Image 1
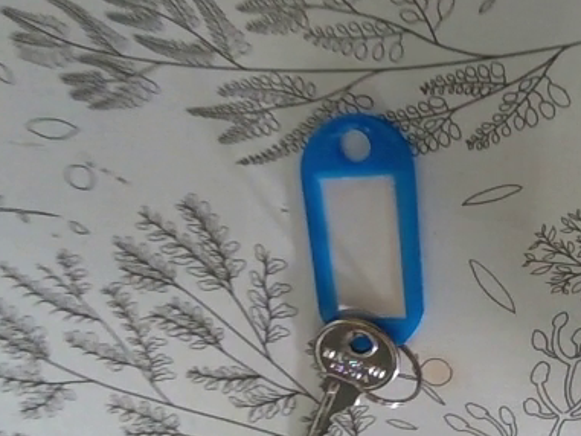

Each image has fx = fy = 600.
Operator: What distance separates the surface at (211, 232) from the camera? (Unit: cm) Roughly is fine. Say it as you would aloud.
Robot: Thirteen centimetres
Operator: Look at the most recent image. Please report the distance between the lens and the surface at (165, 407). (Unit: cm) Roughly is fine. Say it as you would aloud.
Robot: Fourteen centimetres
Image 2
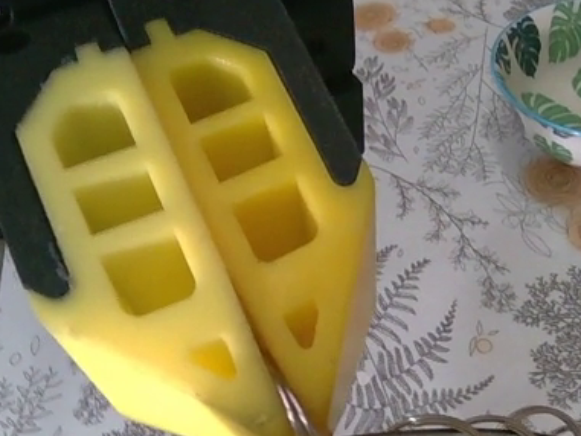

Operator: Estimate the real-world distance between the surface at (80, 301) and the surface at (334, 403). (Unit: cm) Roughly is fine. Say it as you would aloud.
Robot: Four centimetres
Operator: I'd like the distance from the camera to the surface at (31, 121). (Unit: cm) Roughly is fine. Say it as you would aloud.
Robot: Nine centimetres
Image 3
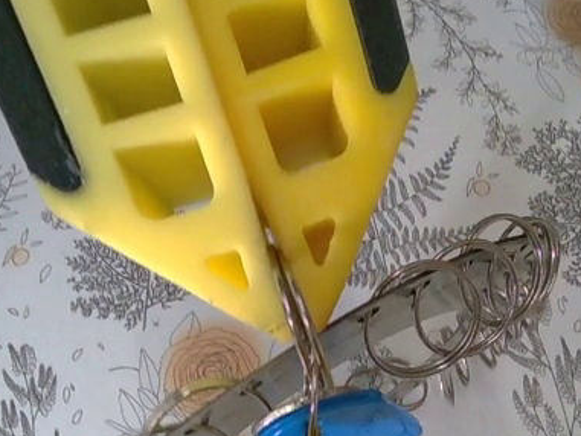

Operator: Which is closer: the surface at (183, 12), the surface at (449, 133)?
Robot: The surface at (183, 12)
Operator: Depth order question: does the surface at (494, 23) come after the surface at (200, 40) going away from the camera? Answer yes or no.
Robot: Yes
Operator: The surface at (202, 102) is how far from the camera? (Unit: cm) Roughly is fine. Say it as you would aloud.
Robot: Eight centimetres
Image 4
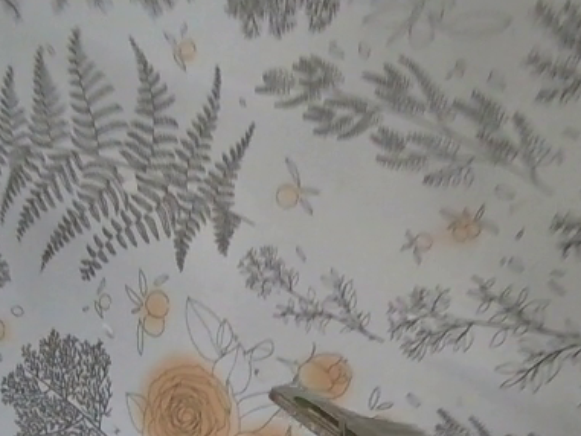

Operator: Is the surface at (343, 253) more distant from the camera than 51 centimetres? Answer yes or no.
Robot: No
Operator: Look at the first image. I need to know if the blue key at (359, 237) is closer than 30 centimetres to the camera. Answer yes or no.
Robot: Yes
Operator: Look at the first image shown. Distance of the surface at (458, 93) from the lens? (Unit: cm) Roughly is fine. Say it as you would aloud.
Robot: Eleven centimetres
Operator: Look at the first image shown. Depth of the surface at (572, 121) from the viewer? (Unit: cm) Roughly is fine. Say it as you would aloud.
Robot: Ten centimetres
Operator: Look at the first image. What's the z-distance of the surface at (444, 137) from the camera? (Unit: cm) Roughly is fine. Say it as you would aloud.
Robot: Eleven centimetres
